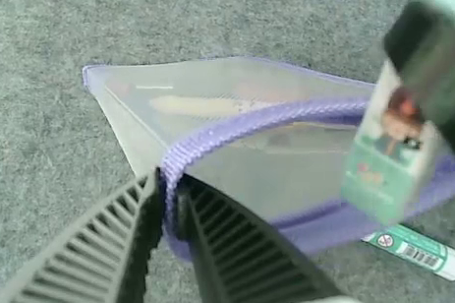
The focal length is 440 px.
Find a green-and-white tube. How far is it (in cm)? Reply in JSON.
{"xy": [416, 250], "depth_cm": 28.3}
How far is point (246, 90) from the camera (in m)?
0.33
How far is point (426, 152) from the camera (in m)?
0.11
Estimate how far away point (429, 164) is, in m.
0.11
